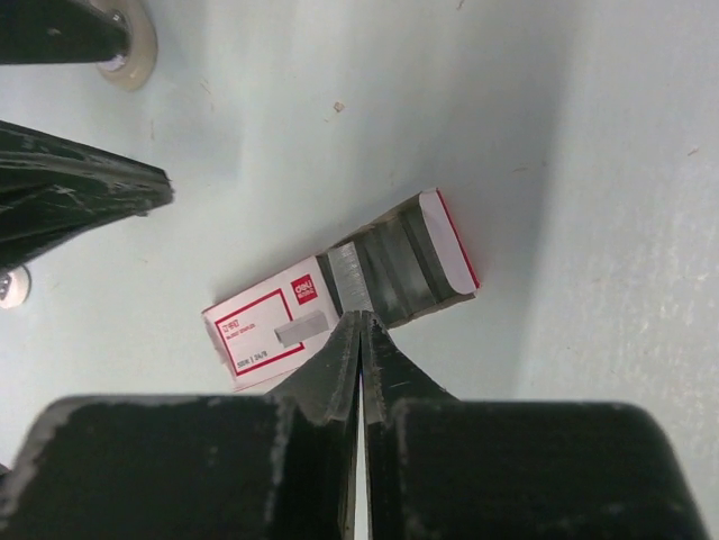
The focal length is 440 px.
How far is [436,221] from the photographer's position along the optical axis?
15.8 cm

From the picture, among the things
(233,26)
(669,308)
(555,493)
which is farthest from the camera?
(233,26)

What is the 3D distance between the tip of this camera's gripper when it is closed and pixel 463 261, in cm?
4.2

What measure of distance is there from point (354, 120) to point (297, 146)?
0.028m

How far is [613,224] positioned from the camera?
13.7 cm

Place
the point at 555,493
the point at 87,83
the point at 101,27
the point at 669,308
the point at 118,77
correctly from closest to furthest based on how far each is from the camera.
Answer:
the point at 555,493 < the point at 669,308 < the point at 101,27 < the point at 118,77 < the point at 87,83

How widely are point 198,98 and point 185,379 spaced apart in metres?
0.139

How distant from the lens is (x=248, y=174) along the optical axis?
0.196 m

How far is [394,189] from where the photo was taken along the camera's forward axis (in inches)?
6.58

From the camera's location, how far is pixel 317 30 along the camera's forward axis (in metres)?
0.174

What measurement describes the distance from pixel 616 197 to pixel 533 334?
0.051 m

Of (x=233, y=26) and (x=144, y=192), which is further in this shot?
(x=233, y=26)

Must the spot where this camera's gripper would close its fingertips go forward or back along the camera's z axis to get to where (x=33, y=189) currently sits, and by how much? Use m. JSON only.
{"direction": "back", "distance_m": 0.033}

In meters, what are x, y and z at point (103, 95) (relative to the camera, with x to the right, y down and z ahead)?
(-0.139, -0.095, 0.231)

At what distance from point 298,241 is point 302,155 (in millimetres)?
36

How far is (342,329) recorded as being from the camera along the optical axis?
0.405 feet

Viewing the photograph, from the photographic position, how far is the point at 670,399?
13.5 cm

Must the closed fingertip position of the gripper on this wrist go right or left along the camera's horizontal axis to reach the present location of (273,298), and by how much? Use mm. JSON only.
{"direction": "left", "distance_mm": 37}

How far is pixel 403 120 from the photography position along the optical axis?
0.163 metres

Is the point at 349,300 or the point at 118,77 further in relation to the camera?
the point at 118,77

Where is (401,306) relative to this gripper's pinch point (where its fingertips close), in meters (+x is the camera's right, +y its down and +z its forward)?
(0.015, -0.004, 0.015)

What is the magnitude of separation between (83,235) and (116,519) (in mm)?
266

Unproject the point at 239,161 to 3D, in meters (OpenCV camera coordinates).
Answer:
(-0.056, -0.050, 0.197)

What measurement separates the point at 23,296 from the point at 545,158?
0.307 meters

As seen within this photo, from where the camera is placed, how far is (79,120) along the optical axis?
24.2cm

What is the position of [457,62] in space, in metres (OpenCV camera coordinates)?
(0.033, -0.073, 0.152)

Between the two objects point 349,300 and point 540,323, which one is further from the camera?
point 349,300
